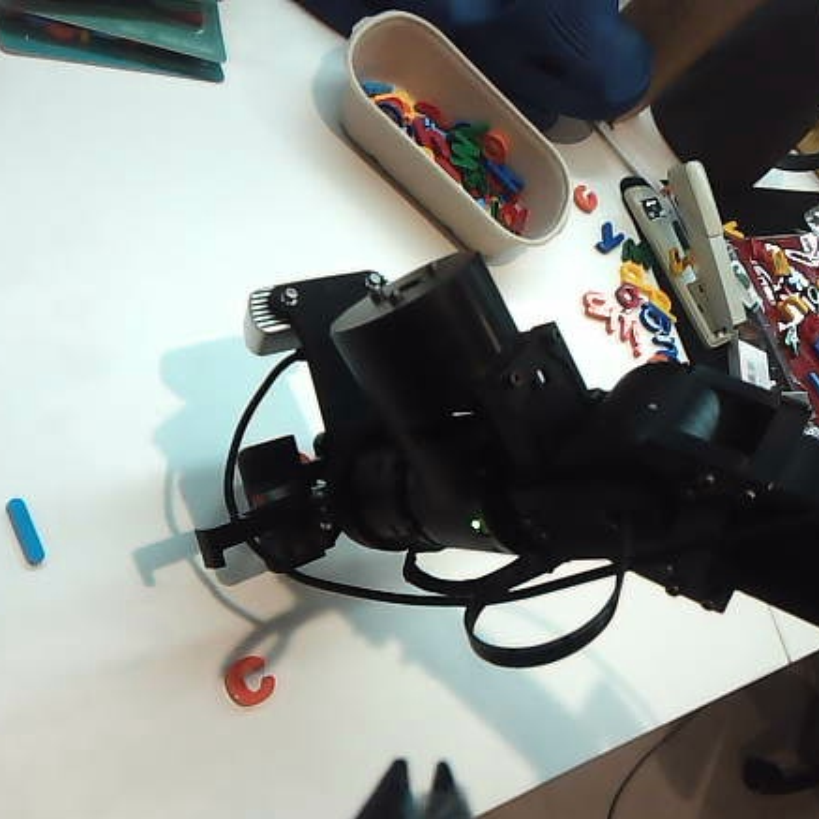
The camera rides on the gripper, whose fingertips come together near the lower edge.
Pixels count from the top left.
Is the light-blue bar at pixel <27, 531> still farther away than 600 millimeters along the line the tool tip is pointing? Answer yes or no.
no
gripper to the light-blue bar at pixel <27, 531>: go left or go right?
Should be left.
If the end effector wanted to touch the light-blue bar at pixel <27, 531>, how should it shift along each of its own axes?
Move the gripper 211 millimeters left, 143 millimeters down and 259 millimeters forward.
